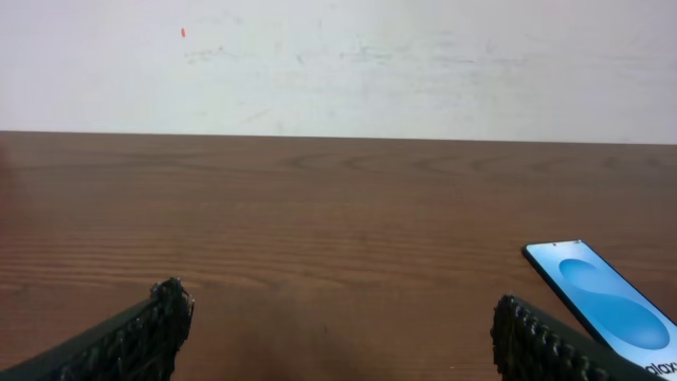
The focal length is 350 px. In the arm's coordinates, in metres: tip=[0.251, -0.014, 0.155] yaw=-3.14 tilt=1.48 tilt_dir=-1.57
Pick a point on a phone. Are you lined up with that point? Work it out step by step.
Phone: pixel (617, 313)
Going straight down, the gripper lands: below the image
Error right in the image ≈ 0.250 m
Error up in the image ≈ 0.137 m
Image right, in the arm's axes = (cos(yaw), sin(yaw)) = (cos(-3.14), sin(-3.14)) = (-1.000, -0.002)
Image up, in the arm's axes = (-sin(yaw), cos(yaw)) = (0.002, -1.000)
Move = error right * image right + error up * image up = 0.250 * (-1.000, -0.002) + 0.137 * (0.002, -1.000) = (-0.250, -0.138) m
Target = tip + move = (0.251, -0.014) + (-0.250, -0.138) = (0.001, -0.152) m
Distance to move = sqrt((-0.250)^2 + (-0.138)^2) = 0.286 m
Lined up (within 0.02 m)? 0.286 >= 0.02, so no
